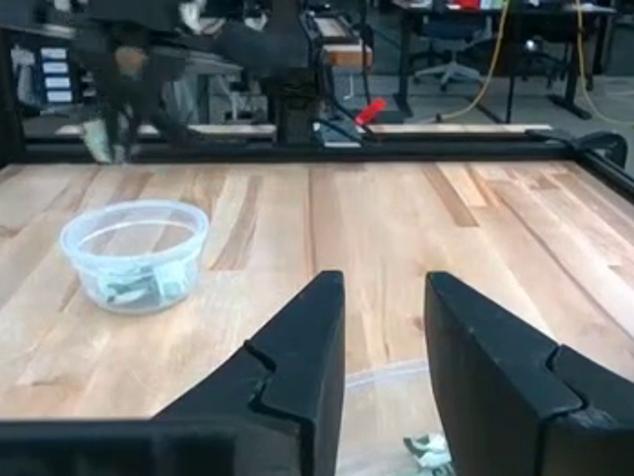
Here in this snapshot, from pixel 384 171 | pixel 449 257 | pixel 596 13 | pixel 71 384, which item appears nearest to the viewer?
pixel 71 384

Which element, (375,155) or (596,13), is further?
(596,13)

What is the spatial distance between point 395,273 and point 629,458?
44.3 cm

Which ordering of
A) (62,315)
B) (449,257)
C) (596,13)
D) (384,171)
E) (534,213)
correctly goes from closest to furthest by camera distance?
(62,315) < (449,257) < (534,213) < (384,171) < (596,13)

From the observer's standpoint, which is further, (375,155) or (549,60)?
(549,60)

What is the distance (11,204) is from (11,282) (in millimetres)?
180

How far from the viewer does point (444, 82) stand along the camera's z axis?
3947 millimetres

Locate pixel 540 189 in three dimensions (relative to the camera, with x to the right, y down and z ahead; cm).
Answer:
(25.6, -5.5, 66.6)

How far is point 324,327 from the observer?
8.2 centimetres

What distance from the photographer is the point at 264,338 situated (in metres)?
0.079

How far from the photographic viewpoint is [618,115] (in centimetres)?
388.7

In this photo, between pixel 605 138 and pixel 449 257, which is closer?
pixel 449 257

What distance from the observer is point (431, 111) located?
11.212ft

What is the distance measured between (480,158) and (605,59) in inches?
163.00

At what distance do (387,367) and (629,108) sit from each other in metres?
4.367

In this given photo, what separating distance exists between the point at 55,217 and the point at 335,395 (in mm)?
579

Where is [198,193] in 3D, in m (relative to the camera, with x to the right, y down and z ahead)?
(-0.129, -0.050, 0.657)

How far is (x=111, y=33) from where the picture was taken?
370mm

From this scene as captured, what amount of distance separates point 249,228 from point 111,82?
218 millimetres

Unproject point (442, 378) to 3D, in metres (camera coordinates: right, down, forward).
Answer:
(0.020, 0.022, 0.095)

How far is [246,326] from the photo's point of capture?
424 mm

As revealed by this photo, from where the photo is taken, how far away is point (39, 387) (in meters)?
0.366

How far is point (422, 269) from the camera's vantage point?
0.493 meters
